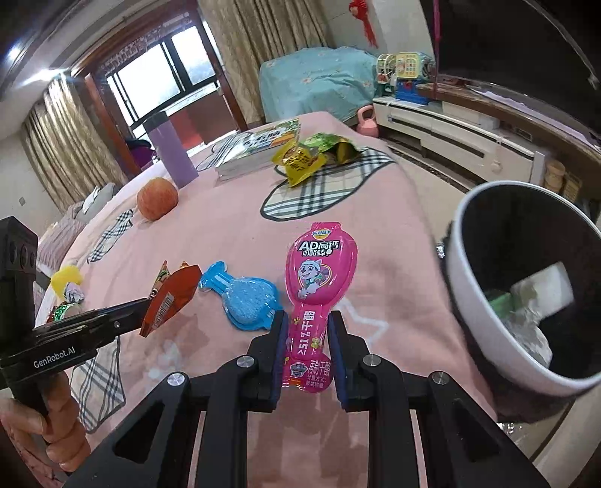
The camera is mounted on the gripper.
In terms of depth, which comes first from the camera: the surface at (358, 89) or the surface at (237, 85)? surface at (358, 89)
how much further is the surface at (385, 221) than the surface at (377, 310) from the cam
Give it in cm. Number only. 4.4
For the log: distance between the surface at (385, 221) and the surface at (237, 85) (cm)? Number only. 212.4
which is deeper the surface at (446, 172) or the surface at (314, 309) surface at (446, 172)
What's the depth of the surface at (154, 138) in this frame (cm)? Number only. 35.0
